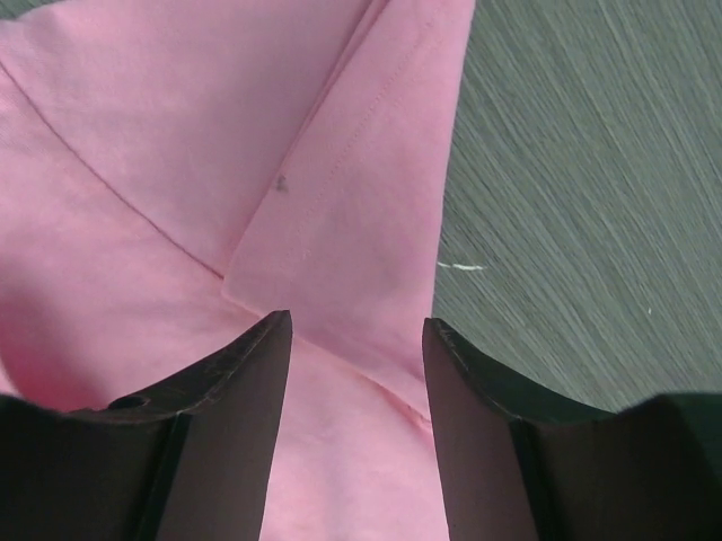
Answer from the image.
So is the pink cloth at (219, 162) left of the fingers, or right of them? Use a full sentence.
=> To center on the pink cloth at (219, 162), the arm must translate left.
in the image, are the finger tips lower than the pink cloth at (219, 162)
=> Yes.
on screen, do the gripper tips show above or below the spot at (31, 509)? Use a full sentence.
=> In the frame, the gripper tips are above the spot at (31, 509).
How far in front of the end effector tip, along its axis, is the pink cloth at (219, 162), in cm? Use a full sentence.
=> In the gripper's forward direction, the gap from the tips to the pink cloth at (219, 162) measures 4.3 centimetres.
